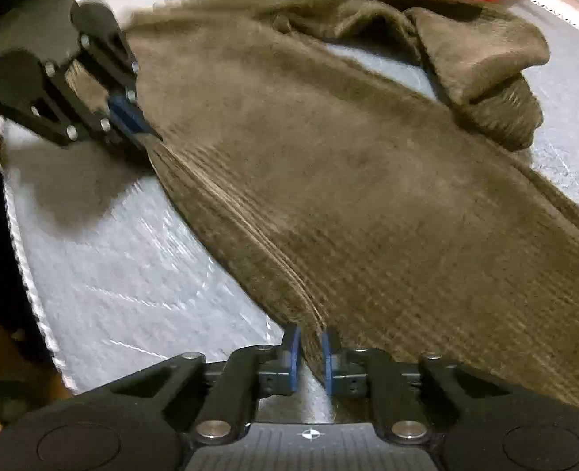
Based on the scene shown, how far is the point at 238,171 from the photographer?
0.932 feet

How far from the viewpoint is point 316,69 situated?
34.2 centimetres

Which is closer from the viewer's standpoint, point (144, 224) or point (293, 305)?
point (293, 305)

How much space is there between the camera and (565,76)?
41.6 cm

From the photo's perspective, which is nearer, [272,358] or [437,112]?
[272,358]

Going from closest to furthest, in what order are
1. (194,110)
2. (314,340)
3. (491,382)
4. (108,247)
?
(491,382) < (314,340) < (108,247) < (194,110)

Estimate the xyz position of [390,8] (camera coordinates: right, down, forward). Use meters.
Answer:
(0.133, -0.321, 0.370)

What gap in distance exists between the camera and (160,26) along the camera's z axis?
1.518 feet

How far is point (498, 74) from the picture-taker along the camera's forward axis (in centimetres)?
25.7

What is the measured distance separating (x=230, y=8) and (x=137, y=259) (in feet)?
1.608

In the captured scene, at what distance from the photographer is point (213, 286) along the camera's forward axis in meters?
0.240

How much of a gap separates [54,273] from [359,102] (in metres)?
0.347

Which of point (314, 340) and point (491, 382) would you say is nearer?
point (491, 382)

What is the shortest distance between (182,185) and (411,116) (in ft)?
0.744

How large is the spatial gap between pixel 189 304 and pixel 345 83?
10.58 inches

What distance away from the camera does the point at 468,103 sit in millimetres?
277

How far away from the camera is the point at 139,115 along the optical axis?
0.279 meters

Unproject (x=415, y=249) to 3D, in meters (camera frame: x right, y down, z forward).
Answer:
(0.092, 0.010, 0.230)

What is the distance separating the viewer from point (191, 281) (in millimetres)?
245

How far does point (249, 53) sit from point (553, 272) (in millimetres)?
411

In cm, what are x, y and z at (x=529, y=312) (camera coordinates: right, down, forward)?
(17.5, 5.4, 19.2)

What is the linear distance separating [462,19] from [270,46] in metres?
0.272

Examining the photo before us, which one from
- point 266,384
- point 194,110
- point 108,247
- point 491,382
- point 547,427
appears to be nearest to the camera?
point 547,427
